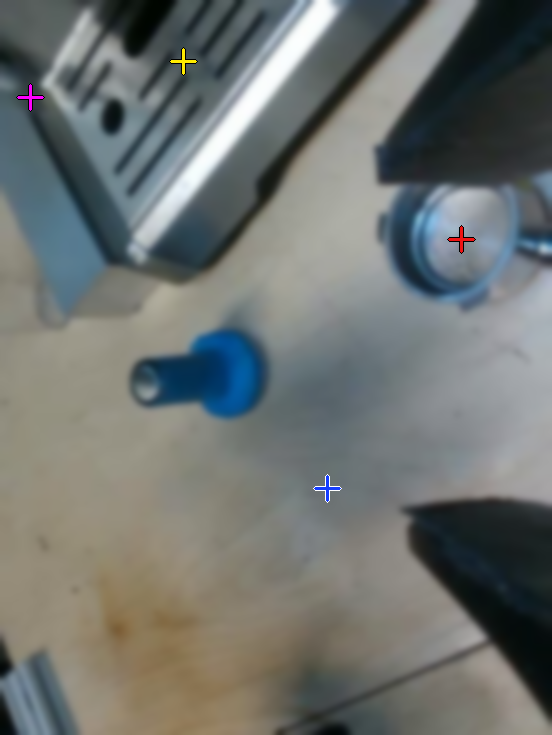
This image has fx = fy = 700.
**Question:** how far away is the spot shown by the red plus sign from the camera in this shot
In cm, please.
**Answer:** 31.7

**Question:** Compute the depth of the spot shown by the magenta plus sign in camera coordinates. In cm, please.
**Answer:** 40.8

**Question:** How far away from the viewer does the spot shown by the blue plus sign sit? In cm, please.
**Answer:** 37.7

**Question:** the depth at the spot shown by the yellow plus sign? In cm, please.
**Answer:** 34.5

